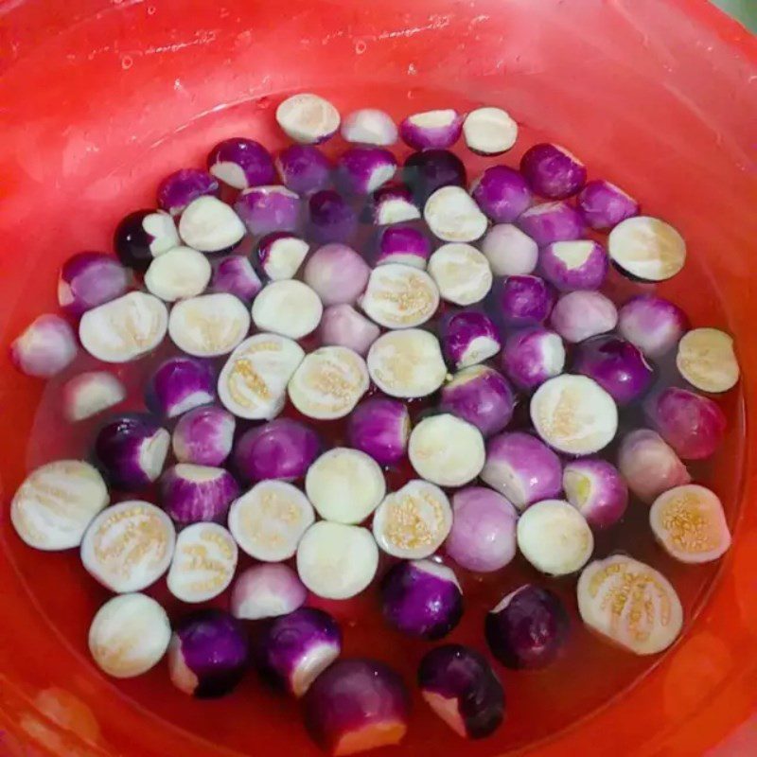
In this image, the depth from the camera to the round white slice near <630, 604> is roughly 549 millimeters.
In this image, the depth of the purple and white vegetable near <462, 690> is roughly 519 millimeters.
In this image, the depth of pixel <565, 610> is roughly 551 millimeters.
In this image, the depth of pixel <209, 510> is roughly 558 millimeters.
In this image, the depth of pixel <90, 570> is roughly 551 millimeters.
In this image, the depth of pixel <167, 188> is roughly 645 millimeters.
